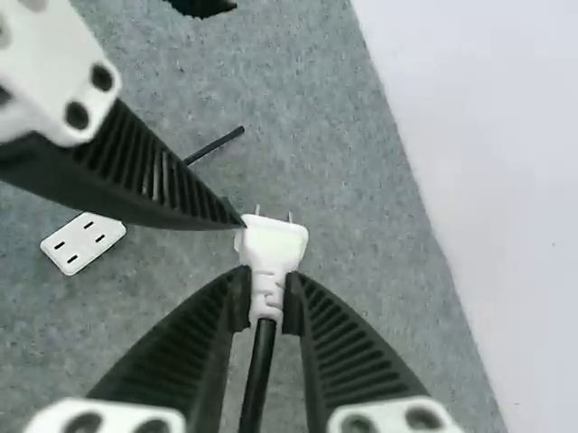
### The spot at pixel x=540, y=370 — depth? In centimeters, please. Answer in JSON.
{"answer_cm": 47.1}

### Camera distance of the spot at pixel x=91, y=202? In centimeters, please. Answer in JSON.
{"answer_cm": 11.2}

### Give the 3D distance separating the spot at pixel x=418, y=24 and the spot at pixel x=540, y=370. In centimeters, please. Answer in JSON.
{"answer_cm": 41.4}

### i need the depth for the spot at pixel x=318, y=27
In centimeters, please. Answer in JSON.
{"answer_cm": 46.6}

